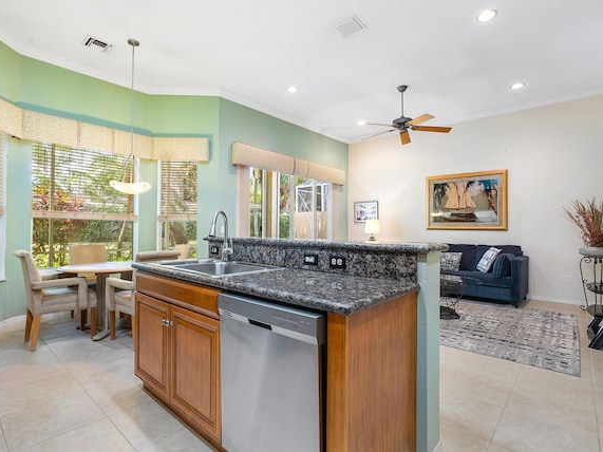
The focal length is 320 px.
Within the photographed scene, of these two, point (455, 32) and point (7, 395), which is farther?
point (455, 32)

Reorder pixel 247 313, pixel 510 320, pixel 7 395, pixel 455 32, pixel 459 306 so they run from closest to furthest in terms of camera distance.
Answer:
1. pixel 247 313
2. pixel 7 395
3. pixel 455 32
4. pixel 510 320
5. pixel 459 306

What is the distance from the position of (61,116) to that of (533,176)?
6540 mm

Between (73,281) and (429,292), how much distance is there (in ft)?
10.2

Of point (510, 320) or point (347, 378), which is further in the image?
point (510, 320)

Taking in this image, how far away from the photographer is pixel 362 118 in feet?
19.1

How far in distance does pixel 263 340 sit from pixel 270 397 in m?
0.22

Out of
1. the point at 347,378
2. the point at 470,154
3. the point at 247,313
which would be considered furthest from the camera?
the point at 470,154

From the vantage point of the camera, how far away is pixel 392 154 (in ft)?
21.1

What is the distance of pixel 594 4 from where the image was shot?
2.88 m

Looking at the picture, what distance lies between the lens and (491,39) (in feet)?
11.2

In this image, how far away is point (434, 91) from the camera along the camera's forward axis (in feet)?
15.4

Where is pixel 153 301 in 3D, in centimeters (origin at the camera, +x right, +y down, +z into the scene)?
(-93, 47, 199)

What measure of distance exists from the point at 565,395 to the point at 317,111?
4.77m

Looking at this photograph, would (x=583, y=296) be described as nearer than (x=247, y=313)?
No

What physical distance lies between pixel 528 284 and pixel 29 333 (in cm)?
635

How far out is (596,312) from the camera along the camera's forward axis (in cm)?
336

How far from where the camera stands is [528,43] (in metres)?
3.47

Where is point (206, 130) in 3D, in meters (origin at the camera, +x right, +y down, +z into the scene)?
(-1.36, -1.36, 4.56)

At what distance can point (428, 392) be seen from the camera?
1.50 m

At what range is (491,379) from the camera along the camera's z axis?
2.41 meters

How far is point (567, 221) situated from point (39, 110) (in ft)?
23.1

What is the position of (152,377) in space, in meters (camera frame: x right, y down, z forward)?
(-0.94, 0.95, 2.00)
